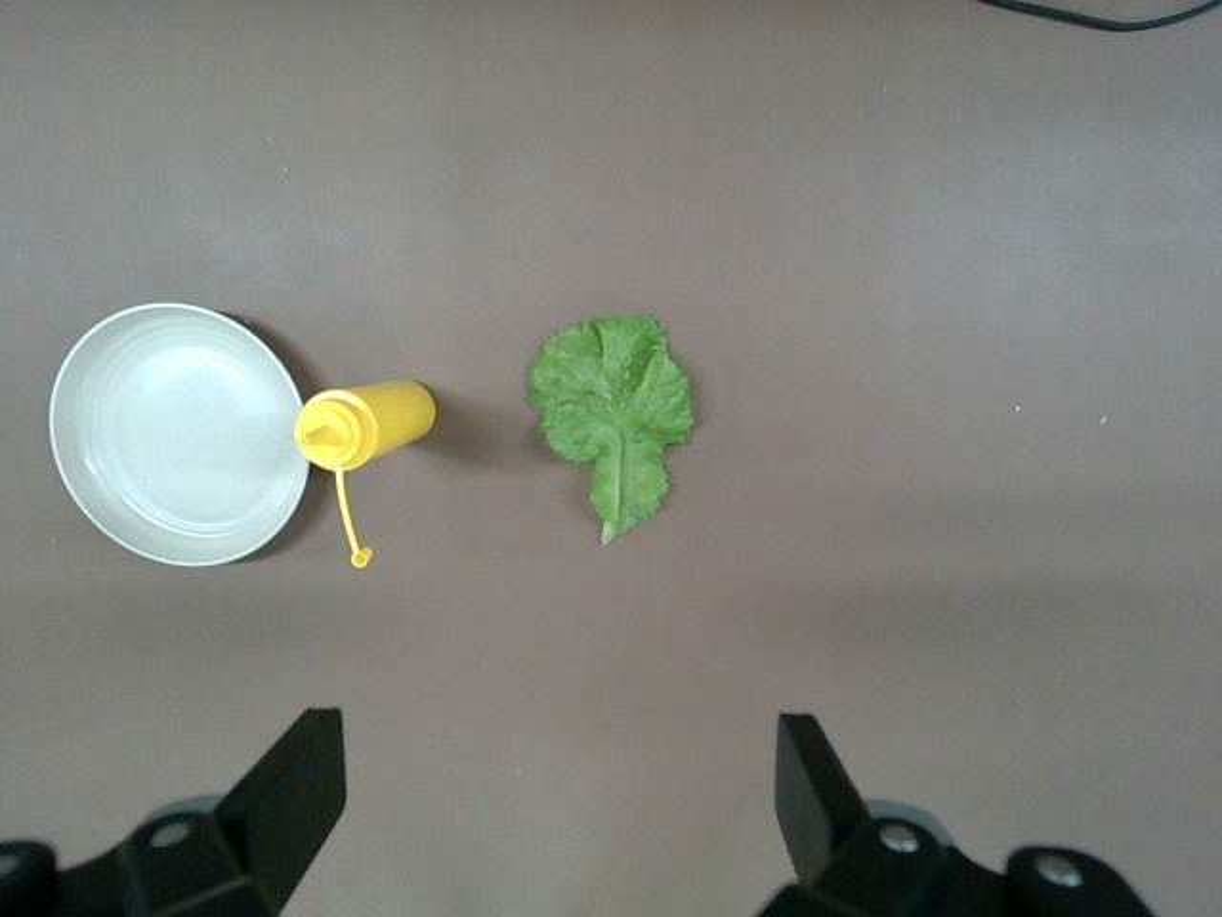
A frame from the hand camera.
Question: Is the green lettuce leaf at (x=608, y=390) skinnier than 20 cm?
Answer: Yes.

Question: To put the yellow squeeze bottle at (x=346, y=428) where the green lettuce leaf at (x=608, y=390) is, should it go right or left in the photo?
Answer: Right.

